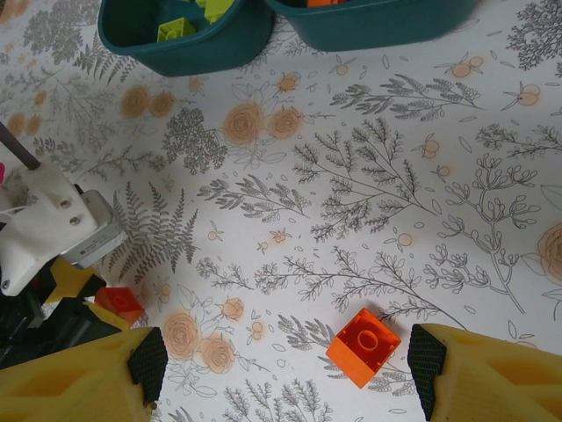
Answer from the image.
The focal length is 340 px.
Of the surface at (x=361, y=384) and the tabletop at (x=395, y=175), which has the smaller depth? Answer in a sentence.
The surface at (x=361, y=384) sits closer.
does the surface at (x=38, y=273) sit further than 0.5m away from the lens
Write 1 for yes and 0 for no.
0
Of the surface at (x=38, y=105) and the surface at (x=475, y=48), which is a longer way from the camera? Answer in a sentence.
The surface at (x=38, y=105) is further away.
